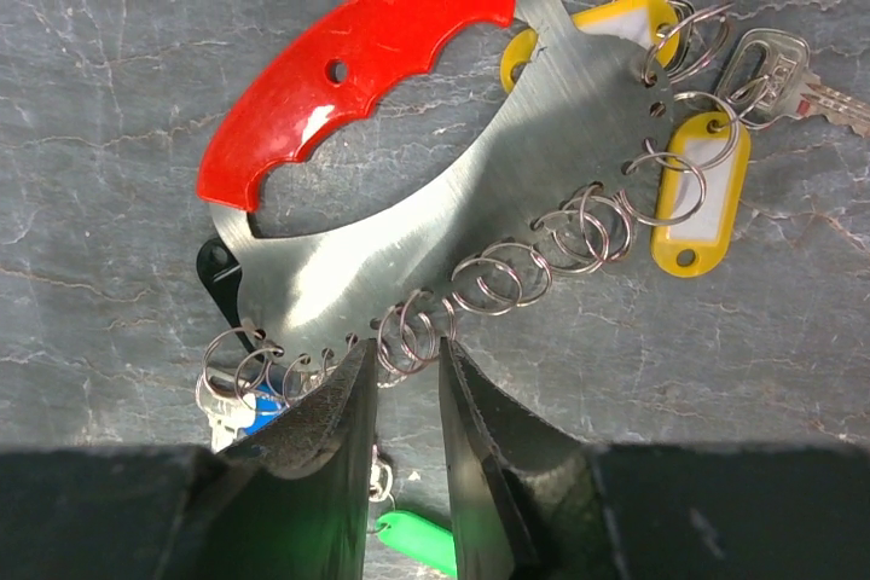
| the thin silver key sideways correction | Right 11 cm. |
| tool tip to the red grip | 9 cm. |
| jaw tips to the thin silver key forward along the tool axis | 5 cm. |
